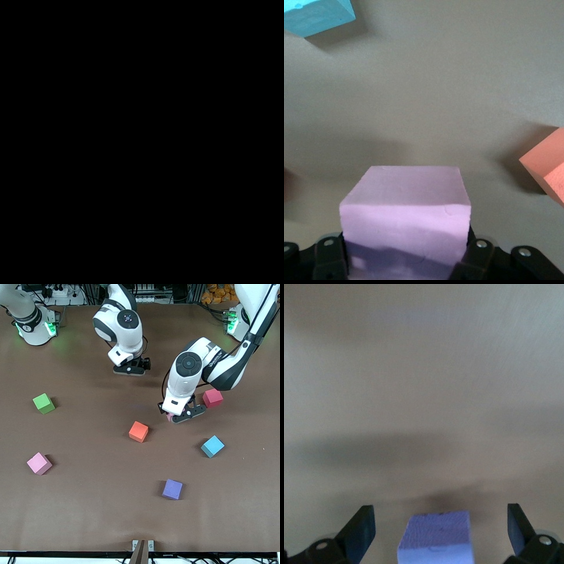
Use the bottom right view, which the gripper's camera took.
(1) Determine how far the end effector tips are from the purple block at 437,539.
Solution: 27mm.
